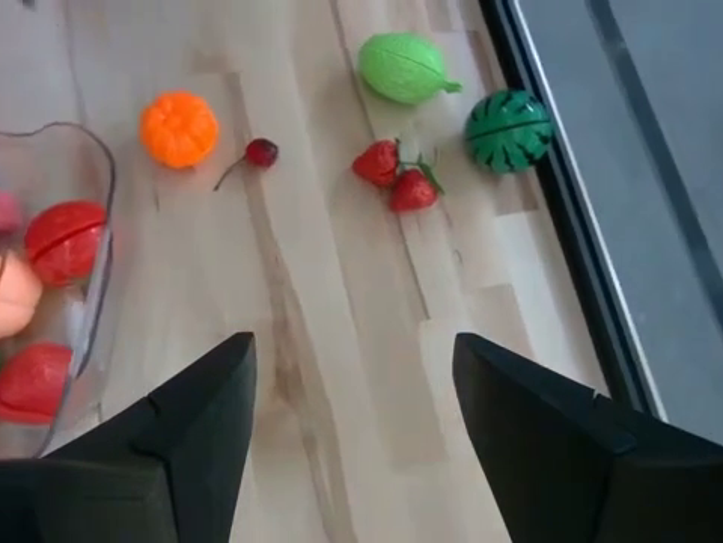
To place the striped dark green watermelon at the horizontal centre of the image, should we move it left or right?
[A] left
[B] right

[A] left

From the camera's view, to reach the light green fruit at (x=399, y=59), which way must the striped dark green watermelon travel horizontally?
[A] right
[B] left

[B] left

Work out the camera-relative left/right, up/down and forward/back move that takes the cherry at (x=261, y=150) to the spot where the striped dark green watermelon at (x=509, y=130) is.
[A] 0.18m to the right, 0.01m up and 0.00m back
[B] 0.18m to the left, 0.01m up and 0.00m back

[A] 0.18m to the right, 0.01m up and 0.00m back

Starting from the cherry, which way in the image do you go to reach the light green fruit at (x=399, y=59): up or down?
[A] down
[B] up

[B] up

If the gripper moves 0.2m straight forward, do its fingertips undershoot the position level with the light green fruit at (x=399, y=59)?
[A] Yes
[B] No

[A] Yes

